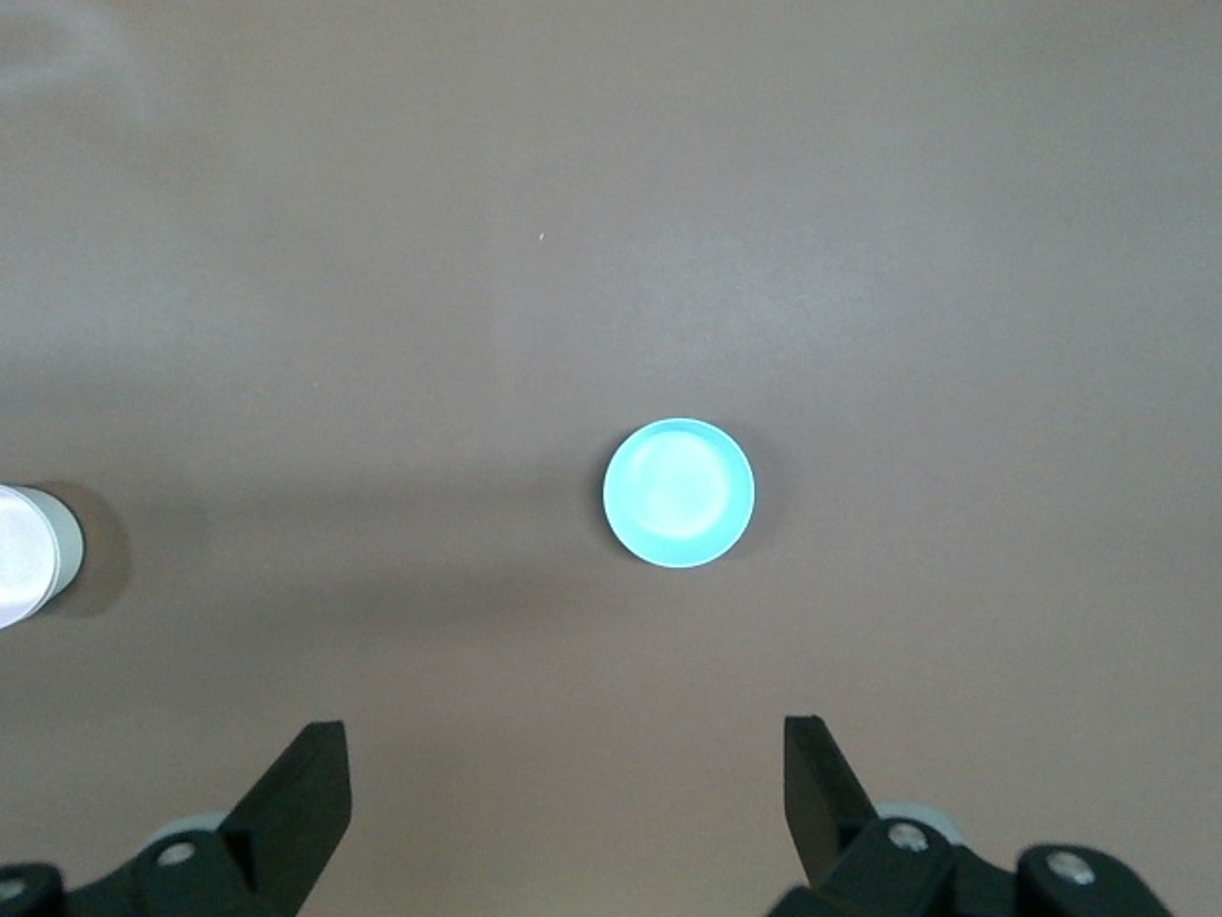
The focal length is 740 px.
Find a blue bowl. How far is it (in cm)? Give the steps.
Location: (680, 482)
Endpoints: (604, 492), (753, 492)
Size in the image = 753 − 604 = 149 px
True size ≈ 12.1 cm
Depth = focal length × true size ÷ size in the image = 740 × 12.1 ÷ 149 = 60.1 cm
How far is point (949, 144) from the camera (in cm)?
59.5
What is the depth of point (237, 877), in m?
0.100
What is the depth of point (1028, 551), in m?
0.632
